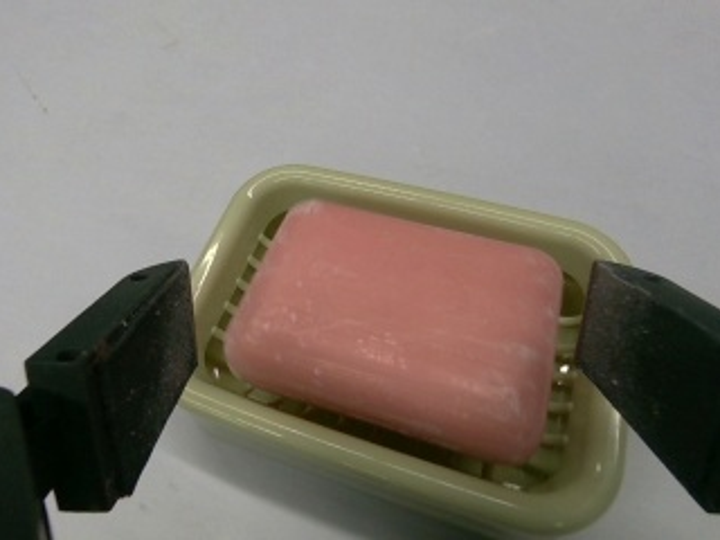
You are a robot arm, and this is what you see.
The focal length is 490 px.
For this image, determine the depth of the pale green soap dish @ (x=410, y=473).
a) 12.3 inches
b) 2.7 inches
c) 7.4 inches
d) 4.5 inches
d)
How far is the point at (x=541, y=129) from where the picture was taken?
a) 4.8 inches
b) 8.0 inches
b)
What's the distance from my viewpoint to the point at (x=365, y=124)?
a) 8.4 inches
b) 15.8 inches
a)
Would the point at (x=239, y=430) be farther from the viewpoint than the point at (x=226, y=183)?
a) No
b) Yes
a)
How far away from the viewer does the point at (x=608, y=462) sit?
a) 2.5 inches
b) 4.4 inches
b)
What is the depth value of the point at (x=426, y=48)?
a) 2.5 inches
b) 4.8 inches
c) 9.2 inches
d) 1.3 inches
c)
I'd like the distance from the camera to the point at (x=284, y=367).
a) 10.0 inches
b) 4.6 inches
c) 21.6 inches
d) 2.2 inches
b)
